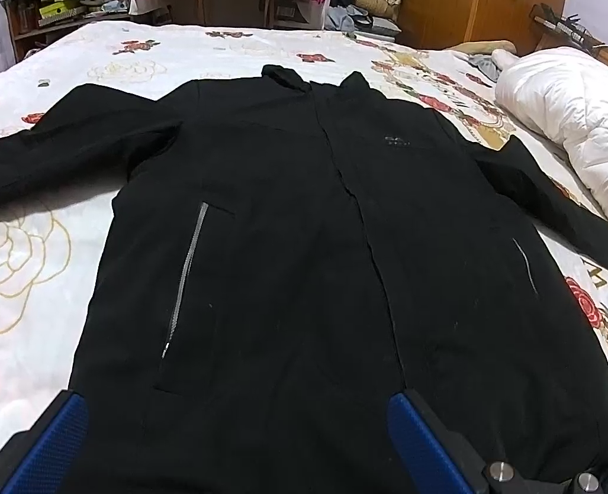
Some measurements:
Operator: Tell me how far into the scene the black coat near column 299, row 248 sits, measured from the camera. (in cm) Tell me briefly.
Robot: 28.9 centimetres from the camera.
